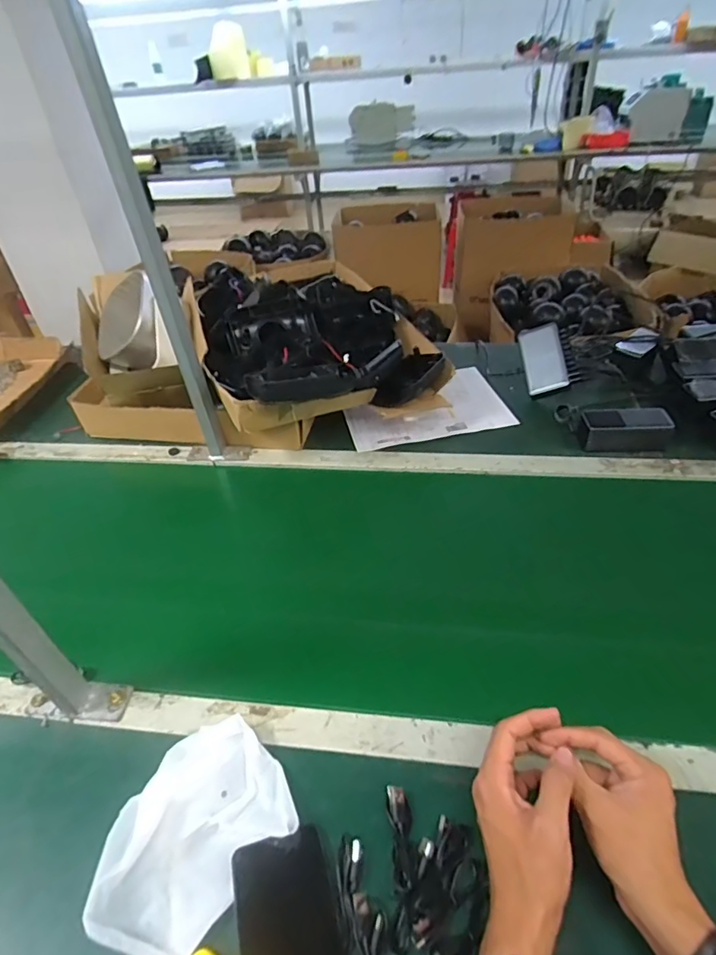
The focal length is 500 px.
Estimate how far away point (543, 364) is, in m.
0.89
